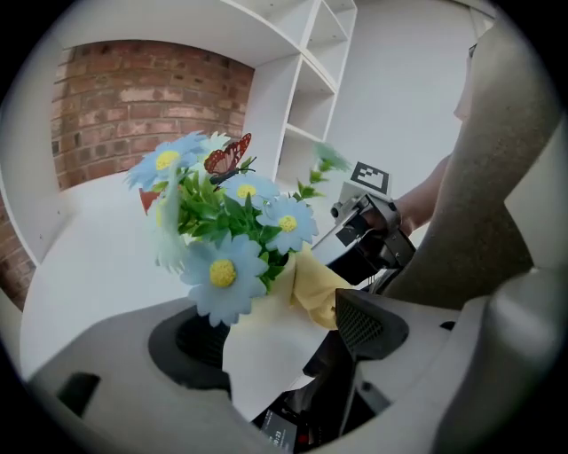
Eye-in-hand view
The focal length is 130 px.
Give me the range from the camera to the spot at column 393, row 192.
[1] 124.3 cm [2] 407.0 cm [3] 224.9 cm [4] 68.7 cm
4

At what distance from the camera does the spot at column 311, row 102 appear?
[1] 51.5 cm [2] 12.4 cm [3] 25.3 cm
1

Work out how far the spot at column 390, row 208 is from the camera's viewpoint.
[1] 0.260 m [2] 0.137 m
2

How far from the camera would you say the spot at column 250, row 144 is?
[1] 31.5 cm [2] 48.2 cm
2

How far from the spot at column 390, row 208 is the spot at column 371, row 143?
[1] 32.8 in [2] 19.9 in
1

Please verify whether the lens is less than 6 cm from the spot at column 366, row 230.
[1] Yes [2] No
2

